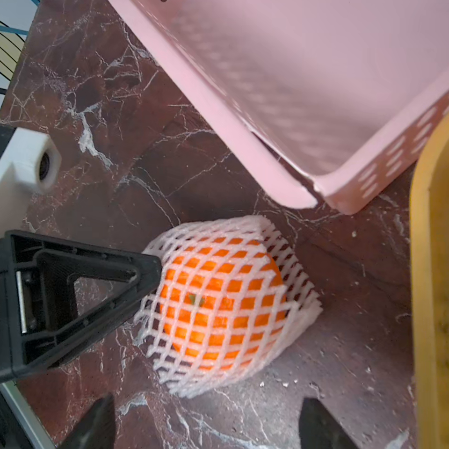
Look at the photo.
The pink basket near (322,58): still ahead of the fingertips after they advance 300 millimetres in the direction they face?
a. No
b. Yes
a
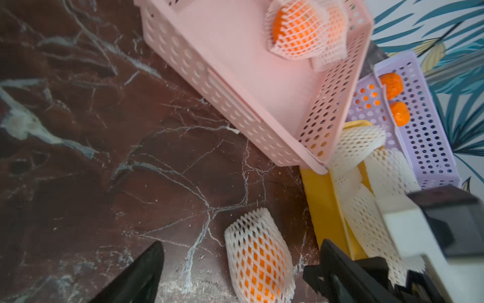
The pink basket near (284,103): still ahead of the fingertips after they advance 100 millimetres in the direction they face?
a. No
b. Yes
b
